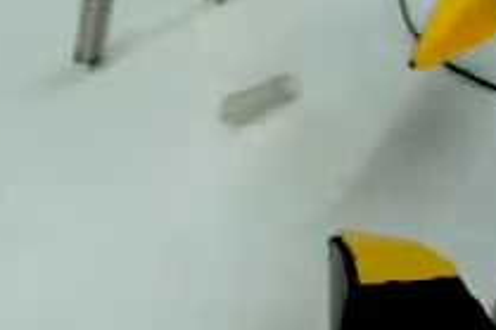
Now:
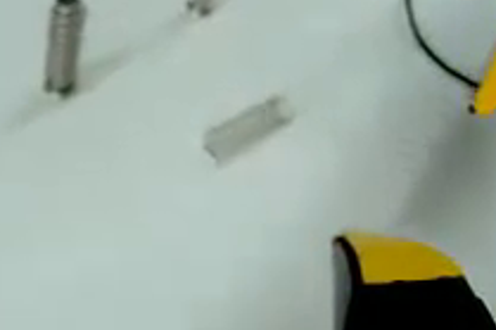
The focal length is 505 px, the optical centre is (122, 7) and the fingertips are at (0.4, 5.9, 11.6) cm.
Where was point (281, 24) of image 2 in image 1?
[290, 13]
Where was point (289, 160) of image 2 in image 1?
[297, 135]
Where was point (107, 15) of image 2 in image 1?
out of view
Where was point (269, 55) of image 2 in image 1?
[280, 40]
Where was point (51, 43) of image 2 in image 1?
[82, 17]
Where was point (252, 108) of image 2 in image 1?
[264, 83]
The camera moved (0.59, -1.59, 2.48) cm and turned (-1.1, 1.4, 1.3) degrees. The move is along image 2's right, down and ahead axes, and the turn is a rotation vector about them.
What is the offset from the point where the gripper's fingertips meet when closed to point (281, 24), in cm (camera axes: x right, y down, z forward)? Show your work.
In image 1: (290, 13)
Lens distortion: small
Corrected for the turn = (290, 13) rotated by (1.1, -1.4, -1.3) degrees = (276, 0)
Parallax in y = 0 - 24 = -24 px
Pixels from centre = 0 - 7 = -7 px
Depth = (focal length · move down - pixels from centre · move ahead) / parallax = (505 · (-1.59) - (-7) · 2.48) / (-24) = (-802.95 - (-17.36)) / (-24) = -785.59 / (-24) = 32.7 cm
Right of the camera ≈ 10.6 cm
Down from the camera ≈ 1.2 cm
From the fingertips = (right, down, depth) - fingertips = (10.6, 1.2, 32.7) - (0.4, 5.9, 11.6) = (10.2, -4.7, 21.1) cm
If I closed now, would that point be between the fingertips? no
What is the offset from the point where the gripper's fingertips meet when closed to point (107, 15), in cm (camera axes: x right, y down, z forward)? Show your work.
In image 1: out of view, so can't triangulate
Depth ≈ 30.3 cm
Right of the camera = (x - centre x) · depth / focal length = (107 - 122) · 30.3 / 505 = -0.9 cm
Down from the camera = (y - centre y) · depth / focal length = (15 - 7) · 30.3 / 505 = 0.5 cm
From the fingertips = (right, down, depth) - fingertips = (-0.9, 0.5, 30.3) - (0.4, 5.9, 11.6) = (-1.3, -5.4, 18.7) cm
If I closed now, would that point be between the fingertips? no
